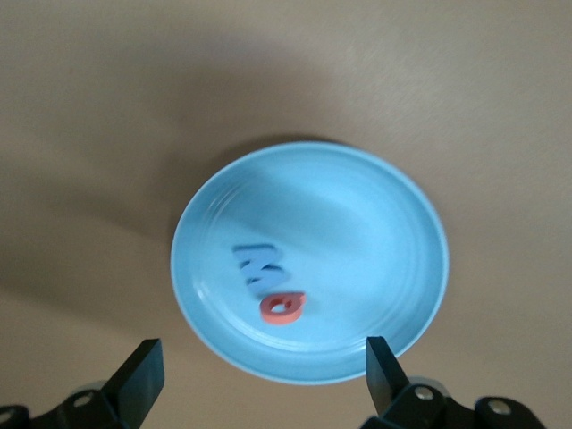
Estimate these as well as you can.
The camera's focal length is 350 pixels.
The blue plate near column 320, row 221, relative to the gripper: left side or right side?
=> I'm going with right.
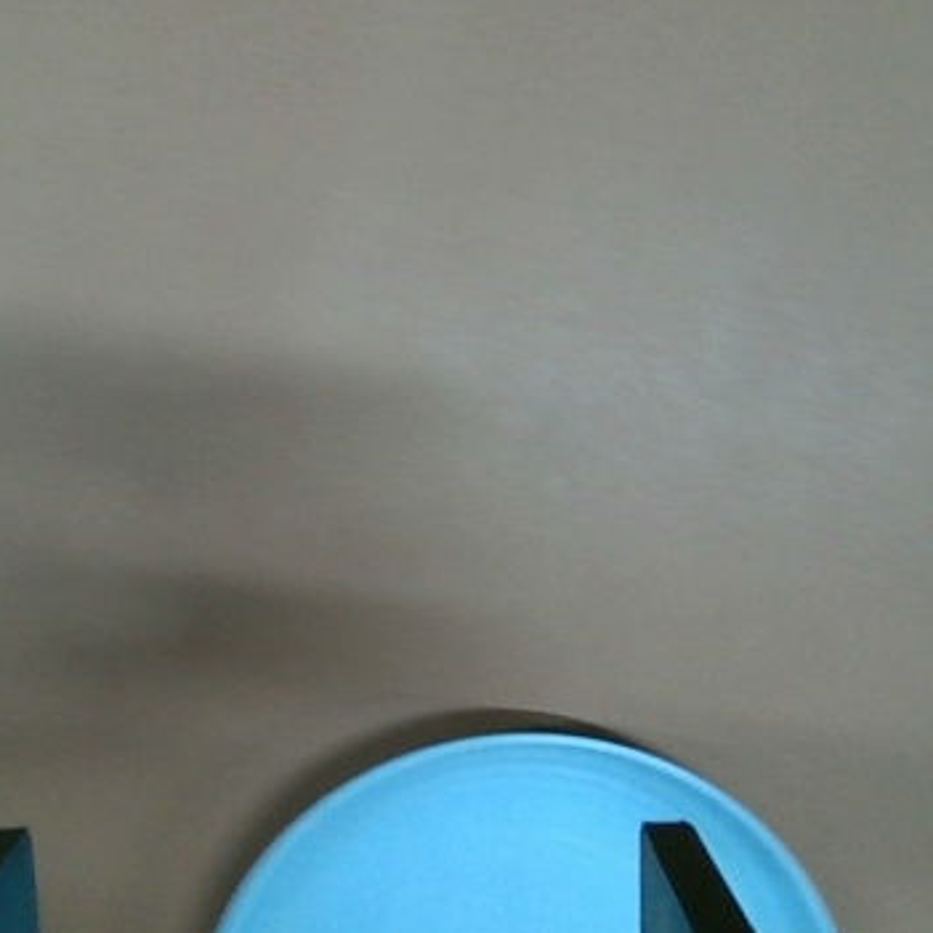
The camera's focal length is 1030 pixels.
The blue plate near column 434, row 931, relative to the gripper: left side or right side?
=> I'm going with right.
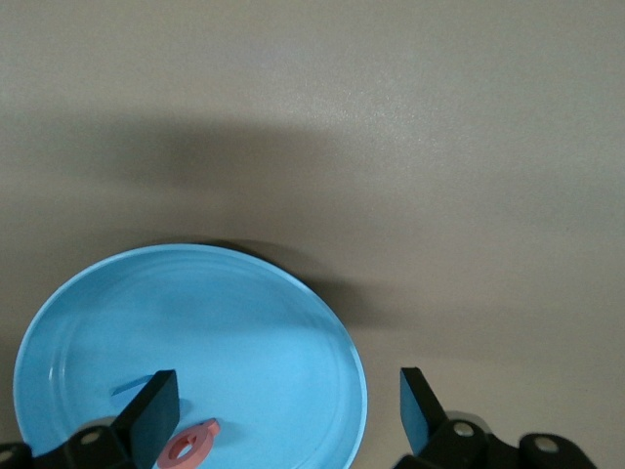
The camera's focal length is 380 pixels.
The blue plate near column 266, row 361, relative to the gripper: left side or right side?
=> I'm going with left.
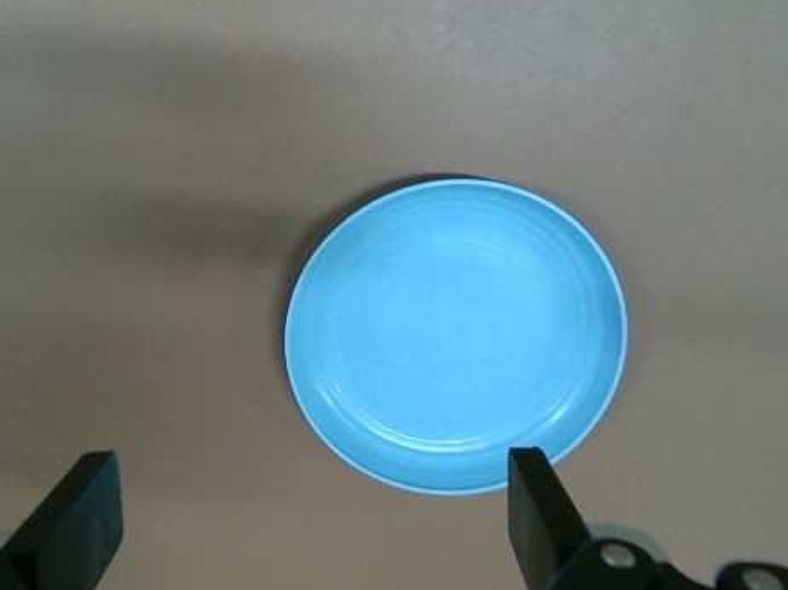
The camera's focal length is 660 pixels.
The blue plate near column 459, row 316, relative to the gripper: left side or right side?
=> I'm going with right.
